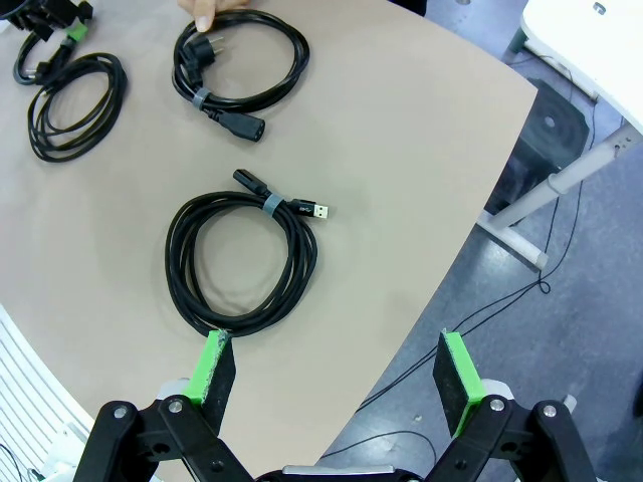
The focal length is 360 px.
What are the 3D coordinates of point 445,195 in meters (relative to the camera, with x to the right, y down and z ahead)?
(0.118, -0.052, 0.333)

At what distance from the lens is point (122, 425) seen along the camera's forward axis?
77 millimetres

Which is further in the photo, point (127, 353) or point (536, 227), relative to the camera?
point (536, 227)

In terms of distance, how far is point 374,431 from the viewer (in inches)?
44.60

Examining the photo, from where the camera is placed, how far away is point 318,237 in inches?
12.93

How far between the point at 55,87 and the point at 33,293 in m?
0.279

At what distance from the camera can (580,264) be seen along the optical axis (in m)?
1.186

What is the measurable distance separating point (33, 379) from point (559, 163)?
1.293 metres

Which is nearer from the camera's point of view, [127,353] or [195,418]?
[195,418]

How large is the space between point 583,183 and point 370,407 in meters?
1.260

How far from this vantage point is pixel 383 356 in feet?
1.006

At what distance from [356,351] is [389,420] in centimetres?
98.8

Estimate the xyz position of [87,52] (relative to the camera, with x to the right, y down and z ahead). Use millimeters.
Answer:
(-338, -282, 387)

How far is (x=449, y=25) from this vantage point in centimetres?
141.7

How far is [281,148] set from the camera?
0.345 m

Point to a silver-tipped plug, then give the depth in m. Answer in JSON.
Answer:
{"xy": [318, 212], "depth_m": 0.321}

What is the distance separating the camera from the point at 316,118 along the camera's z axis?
351 mm

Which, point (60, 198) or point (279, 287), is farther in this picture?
point (60, 198)
